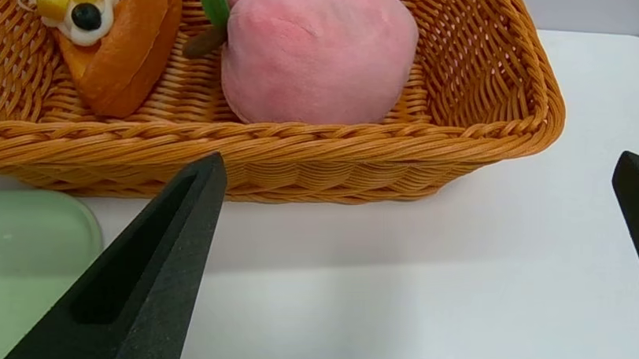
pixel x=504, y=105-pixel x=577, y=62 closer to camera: pixel x=504, y=105
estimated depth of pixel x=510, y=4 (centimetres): 26.2
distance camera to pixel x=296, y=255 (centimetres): 27.3
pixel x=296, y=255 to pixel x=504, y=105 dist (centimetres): 13.2
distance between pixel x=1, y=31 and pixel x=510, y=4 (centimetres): 26.6
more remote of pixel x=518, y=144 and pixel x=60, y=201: pixel x=60, y=201
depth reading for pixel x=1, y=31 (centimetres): 28.6
